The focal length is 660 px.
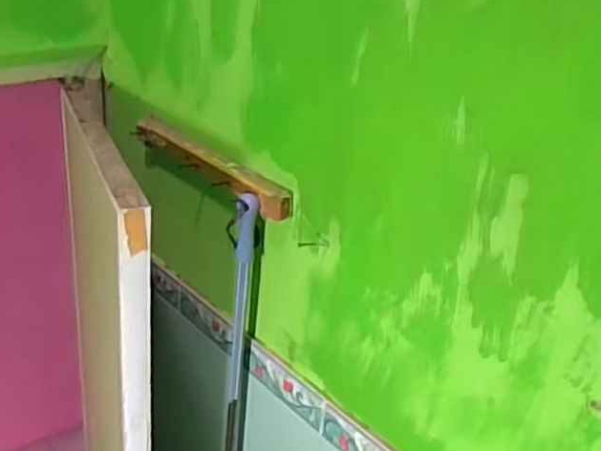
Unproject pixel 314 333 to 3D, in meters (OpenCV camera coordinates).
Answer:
(0.021, 0.164, 1.004)

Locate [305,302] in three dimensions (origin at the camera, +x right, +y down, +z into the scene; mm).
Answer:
(7, 116, 1004)

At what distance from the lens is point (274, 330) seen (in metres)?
1.090

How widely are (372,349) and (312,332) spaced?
12.7 cm

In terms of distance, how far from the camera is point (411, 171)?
794mm

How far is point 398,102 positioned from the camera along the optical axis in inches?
31.28

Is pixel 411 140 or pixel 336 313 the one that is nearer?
pixel 411 140

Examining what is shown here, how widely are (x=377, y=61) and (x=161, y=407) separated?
120.6 cm

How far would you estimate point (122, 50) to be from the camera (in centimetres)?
130.3

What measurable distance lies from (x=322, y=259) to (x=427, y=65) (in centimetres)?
31.8

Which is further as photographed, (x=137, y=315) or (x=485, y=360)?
(x=137, y=315)

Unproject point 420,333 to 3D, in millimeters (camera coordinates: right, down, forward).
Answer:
(149, 135, 837)

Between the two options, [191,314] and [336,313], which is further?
[191,314]

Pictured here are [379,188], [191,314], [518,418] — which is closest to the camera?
[518,418]

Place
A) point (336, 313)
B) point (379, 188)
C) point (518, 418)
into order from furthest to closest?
point (336, 313), point (379, 188), point (518, 418)

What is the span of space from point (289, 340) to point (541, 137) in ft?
1.789

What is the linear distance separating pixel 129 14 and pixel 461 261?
82.1cm

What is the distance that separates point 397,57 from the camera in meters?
0.784

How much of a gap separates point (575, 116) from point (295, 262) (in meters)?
0.481

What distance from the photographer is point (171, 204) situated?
51.67 inches

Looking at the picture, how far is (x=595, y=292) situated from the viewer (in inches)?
25.81

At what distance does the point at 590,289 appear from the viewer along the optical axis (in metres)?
0.659

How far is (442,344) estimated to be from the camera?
0.815 metres
